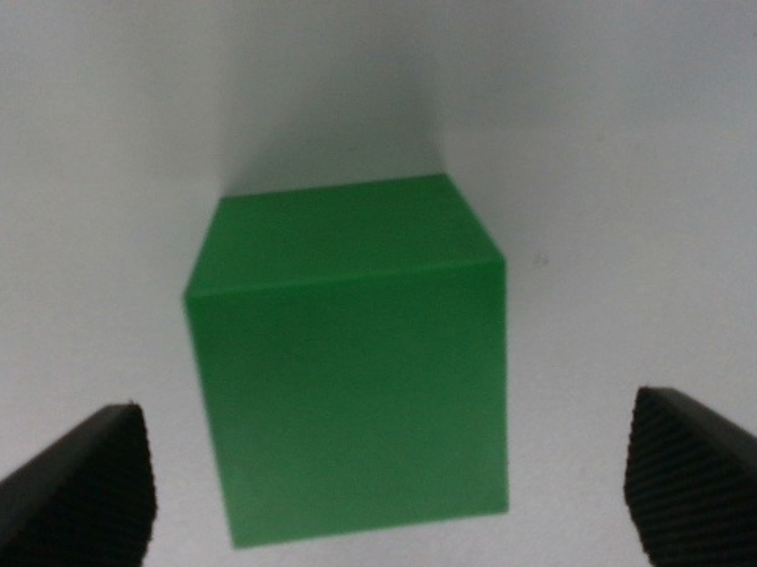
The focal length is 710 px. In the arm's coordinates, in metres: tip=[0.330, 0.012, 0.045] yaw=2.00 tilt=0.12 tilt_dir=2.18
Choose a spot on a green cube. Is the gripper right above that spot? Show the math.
Green cube: at (352, 361)
Where the gripper would land: (399, 479)
Error right in the picture ≈ -0.008 m
Error up in the picture ≈ 0.025 m
Picture right, in the arm's axes = (cos(yaw), sin(yaw)) = (cos(2.00), sin(2.00)) = (-0.416, 0.909)
Picture up, in the arm's axes = (-sin(yaw), cos(yaw)) = (-0.909, -0.416)
Move = error right × picture right + error up × picture up = -0.008 × (-0.416, 0.909) + 0.025 × (-0.909, -0.416) = (-0.019, -0.018) m
Goal = tip + move = (0.330, 0.012) + (-0.019, -0.018) = (0.311, -0.006) m
Distance to move = √((-0.019)² + (-0.018)²) = 0.026 m
Lined up (within 0.02 m)? 0.026 ≥ 0.02, so no
